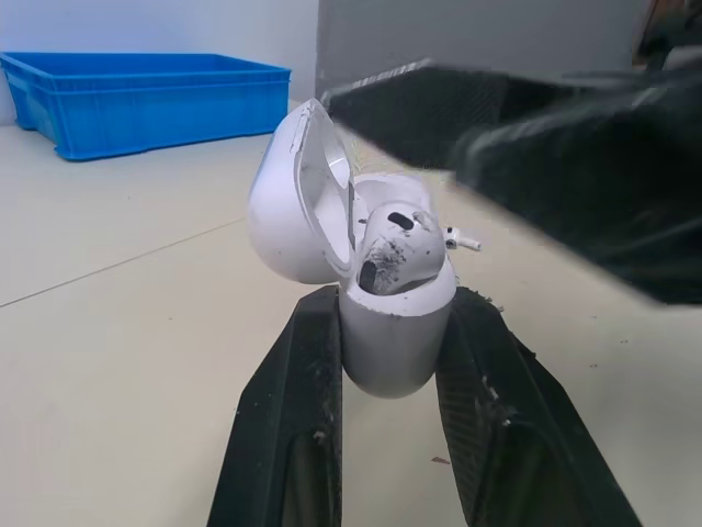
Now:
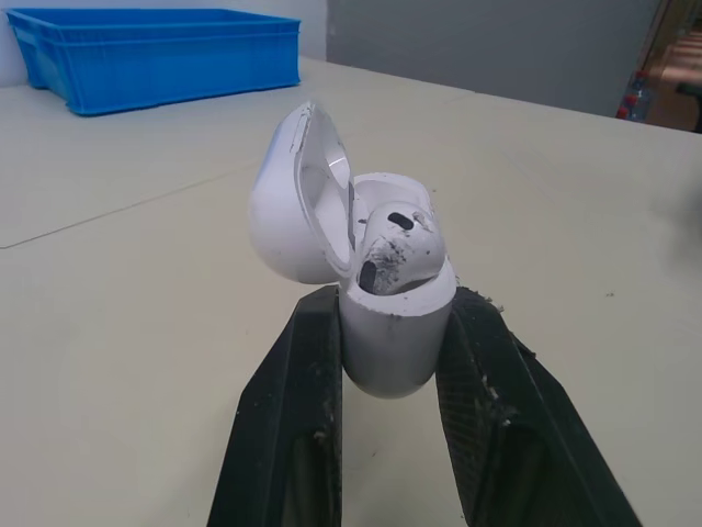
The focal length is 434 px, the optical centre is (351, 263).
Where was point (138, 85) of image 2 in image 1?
[129, 131]
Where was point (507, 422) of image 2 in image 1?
on the gripper
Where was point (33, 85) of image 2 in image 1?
[21, 126]
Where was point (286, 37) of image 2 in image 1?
[277, 86]
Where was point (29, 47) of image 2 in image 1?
[19, 92]
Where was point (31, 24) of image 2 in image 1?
[23, 71]
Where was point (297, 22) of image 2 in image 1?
[288, 71]
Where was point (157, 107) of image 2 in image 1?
[146, 151]
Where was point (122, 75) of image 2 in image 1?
[113, 121]
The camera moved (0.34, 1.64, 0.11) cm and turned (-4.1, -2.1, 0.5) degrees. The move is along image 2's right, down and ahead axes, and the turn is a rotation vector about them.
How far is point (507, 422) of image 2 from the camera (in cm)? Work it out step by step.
Match in image 1: it moves with the camera, so can't triangulate
Depth by eye: about 6.0 cm
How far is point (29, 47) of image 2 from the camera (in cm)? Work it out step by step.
Match in image 1: (19, 92)
Lens distortion: small
Without the rotation = (19, 92) rotated by (4.1, 2.1, -0.5) degrees = (32, 63)
Parallax in y = 63 - 47 = 16 px
Pixels from centre = 63 - 263 = -200 px
Depth = (focal length * move down - pixels from centre * move ahead) / parallax = (434 * 1.64 - (-200) * 0.11) / 16 = (711.76 - (-22)) / 16 = 733.76 / 16 = 45.9 cm
